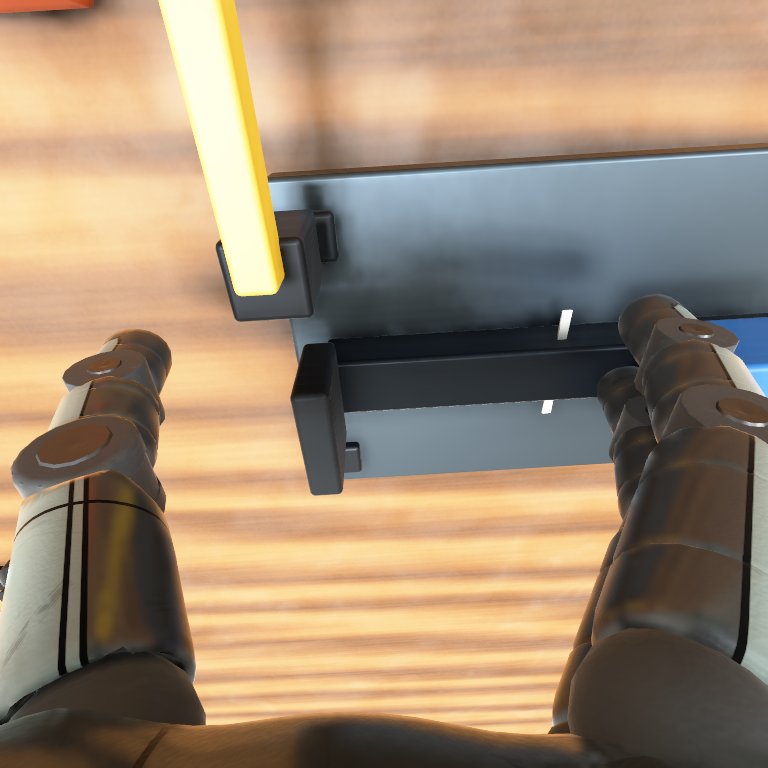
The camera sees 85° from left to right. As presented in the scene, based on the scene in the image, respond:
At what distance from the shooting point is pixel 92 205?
0.161 metres

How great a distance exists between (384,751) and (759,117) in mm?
220

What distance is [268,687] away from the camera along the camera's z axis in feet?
1.320

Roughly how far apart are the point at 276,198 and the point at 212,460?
0.152 meters

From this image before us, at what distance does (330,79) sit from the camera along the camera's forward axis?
14.2cm

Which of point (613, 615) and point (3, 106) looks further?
point (3, 106)

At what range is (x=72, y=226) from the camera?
0.541ft

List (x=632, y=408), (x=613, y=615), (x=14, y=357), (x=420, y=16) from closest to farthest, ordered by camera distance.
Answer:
(x=613, y=615) < (x=632, y=408) < (x=420, y=16) < (x=14, y=357)

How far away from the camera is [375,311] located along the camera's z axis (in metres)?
0.173

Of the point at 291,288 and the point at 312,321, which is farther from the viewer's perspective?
the point at 312,321

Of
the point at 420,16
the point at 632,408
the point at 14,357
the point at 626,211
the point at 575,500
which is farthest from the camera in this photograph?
the point at 575,500

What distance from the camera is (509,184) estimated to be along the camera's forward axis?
14.8 cm

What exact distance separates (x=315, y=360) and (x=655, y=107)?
0.493ft

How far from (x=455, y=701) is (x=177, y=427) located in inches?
16.40

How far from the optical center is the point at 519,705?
1.468ft

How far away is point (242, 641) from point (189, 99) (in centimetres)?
38.9

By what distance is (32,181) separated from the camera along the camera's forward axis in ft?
0.511

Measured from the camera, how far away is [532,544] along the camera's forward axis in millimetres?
290

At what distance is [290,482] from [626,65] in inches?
9.47

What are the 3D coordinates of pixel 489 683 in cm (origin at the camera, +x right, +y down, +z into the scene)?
(10.4, 29.6, 41.4)

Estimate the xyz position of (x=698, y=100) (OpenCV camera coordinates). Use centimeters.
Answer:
(11.1, -10.0, 14.9)

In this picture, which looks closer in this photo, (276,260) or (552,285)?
(276,260)

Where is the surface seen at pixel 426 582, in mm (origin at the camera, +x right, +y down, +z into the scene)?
(32, 147, 312)
